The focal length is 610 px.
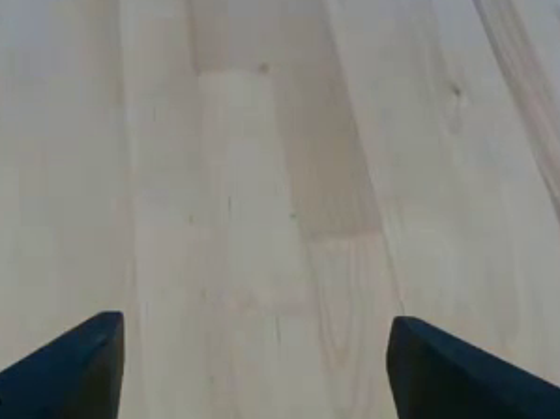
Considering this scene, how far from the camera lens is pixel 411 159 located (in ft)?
1.217

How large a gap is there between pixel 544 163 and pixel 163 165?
222mm

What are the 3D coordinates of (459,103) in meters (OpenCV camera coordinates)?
(0.107, -0.064, 0.388)

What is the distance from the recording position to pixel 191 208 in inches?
14.08

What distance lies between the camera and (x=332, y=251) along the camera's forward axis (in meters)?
0.346

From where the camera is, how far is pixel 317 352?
320mm

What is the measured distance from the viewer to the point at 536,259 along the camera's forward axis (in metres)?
0.344

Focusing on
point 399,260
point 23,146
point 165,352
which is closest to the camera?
point 165,352

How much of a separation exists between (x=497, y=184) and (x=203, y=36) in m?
0.210

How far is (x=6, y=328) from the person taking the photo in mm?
325

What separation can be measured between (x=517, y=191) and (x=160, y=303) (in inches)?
8.34

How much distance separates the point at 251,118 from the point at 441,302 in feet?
0.515

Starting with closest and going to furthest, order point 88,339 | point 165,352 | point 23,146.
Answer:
1. point 88,339
2. point 165,352
3. point 23,146

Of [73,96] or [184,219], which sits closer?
[184,219]

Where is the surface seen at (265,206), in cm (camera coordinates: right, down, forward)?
(-1.0, -0.1, 35.8)

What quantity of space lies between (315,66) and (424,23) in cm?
7.8

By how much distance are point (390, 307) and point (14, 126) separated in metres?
0.263

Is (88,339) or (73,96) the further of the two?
(73,96)

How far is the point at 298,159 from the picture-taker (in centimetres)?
37.2

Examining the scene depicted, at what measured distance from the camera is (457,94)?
0.392m

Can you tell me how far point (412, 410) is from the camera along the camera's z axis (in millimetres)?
97

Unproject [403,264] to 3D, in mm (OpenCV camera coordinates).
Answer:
(66, 31, 342)

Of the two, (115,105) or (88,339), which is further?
(115,105)
